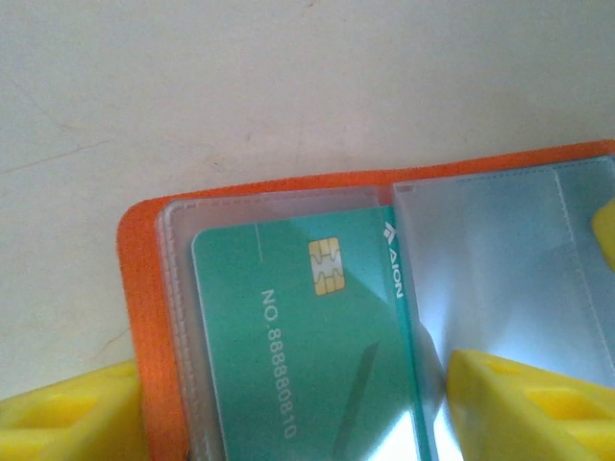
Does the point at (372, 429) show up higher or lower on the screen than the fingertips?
lower
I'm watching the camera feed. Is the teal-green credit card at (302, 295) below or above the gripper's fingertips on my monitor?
above
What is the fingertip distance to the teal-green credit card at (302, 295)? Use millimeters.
25 mm
